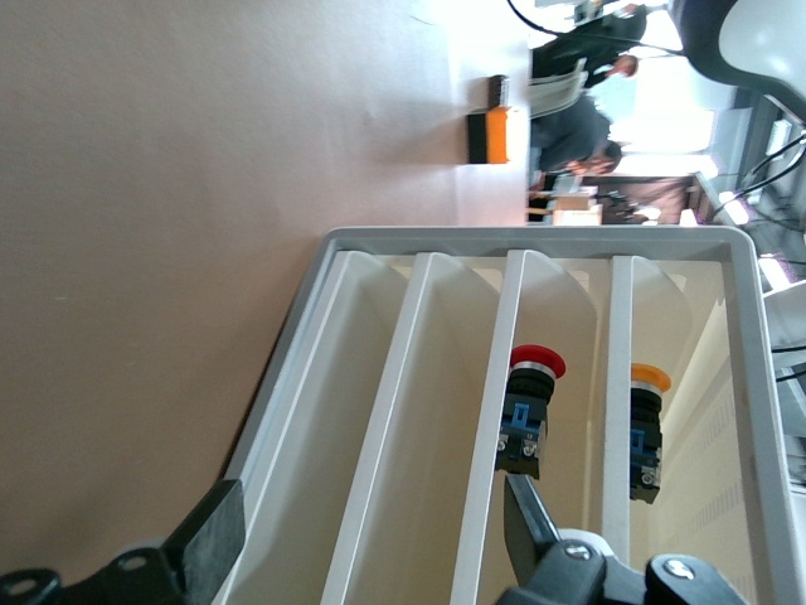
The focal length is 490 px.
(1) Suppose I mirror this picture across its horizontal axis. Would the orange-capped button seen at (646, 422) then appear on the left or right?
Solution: right
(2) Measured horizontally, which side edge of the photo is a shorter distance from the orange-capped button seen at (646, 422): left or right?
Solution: right
